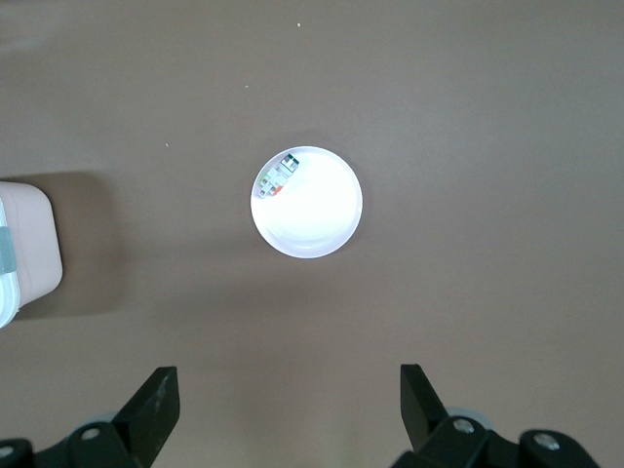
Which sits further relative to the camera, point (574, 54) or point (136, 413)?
point (574, 54)

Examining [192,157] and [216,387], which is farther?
[216,387]

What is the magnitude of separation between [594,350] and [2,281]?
0.941 meters

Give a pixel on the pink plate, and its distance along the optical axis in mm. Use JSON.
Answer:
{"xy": [307, 202], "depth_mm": 638}

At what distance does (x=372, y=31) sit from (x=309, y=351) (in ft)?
1.801

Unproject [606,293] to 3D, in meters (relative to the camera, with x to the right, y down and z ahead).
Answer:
(0.499, 0.100, 0.637)

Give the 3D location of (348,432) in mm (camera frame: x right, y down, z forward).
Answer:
(63, 363, 691)

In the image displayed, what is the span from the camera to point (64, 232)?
667 millimetres

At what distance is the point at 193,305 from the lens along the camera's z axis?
2.209 ft

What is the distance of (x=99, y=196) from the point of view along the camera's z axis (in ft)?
2.150

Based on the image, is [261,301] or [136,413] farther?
[261,301]

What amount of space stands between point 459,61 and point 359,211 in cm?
28.7

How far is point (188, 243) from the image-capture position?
2.162ft

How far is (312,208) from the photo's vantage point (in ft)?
2.096

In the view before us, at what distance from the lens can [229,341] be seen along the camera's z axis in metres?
0.679

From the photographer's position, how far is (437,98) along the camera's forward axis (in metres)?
0.609

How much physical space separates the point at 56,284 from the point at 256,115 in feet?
1.496

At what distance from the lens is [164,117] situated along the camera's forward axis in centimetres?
63.3
